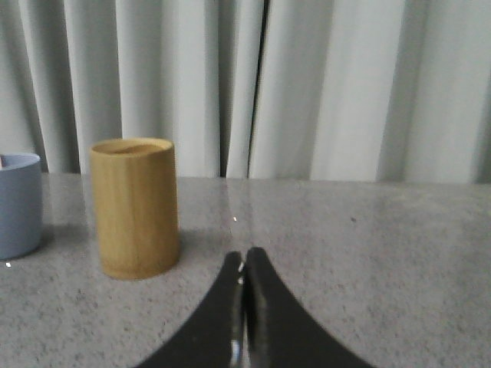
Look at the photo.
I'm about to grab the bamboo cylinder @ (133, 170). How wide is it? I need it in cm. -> 7.4
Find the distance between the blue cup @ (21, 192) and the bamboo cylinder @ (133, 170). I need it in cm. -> 14.0
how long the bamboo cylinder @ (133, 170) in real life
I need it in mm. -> 143
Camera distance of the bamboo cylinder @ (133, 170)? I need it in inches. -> 13.3
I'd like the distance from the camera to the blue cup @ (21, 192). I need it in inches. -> 15.3
